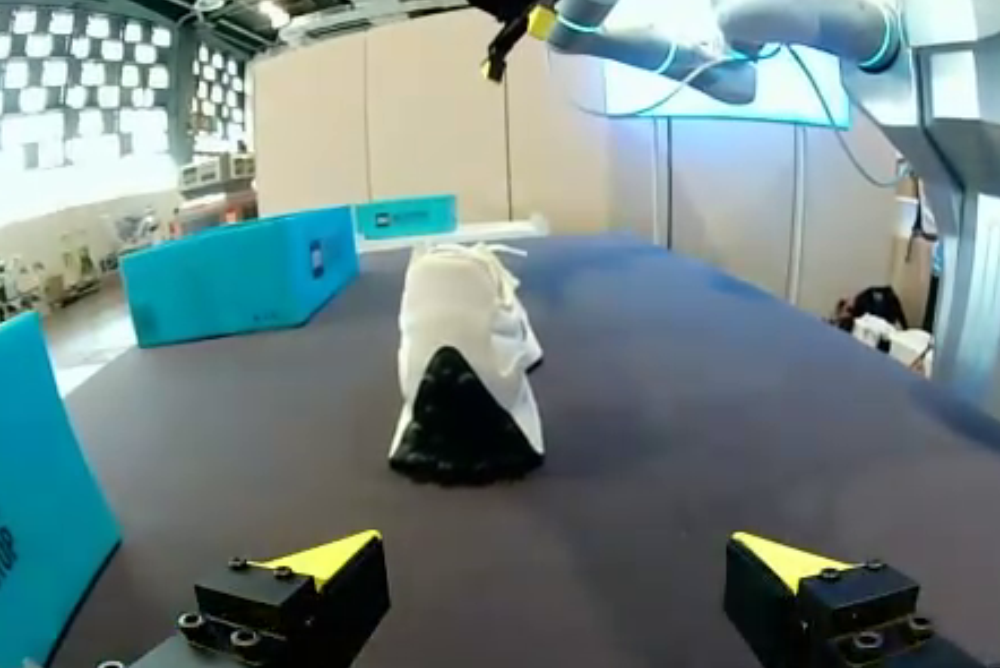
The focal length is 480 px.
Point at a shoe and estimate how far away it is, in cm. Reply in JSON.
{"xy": [469, 426], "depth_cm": 24.7}
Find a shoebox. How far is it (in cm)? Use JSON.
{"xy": [254, 275], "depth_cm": 51.9}
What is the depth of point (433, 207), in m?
1.867
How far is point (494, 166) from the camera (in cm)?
231.1
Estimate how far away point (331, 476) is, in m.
0.262
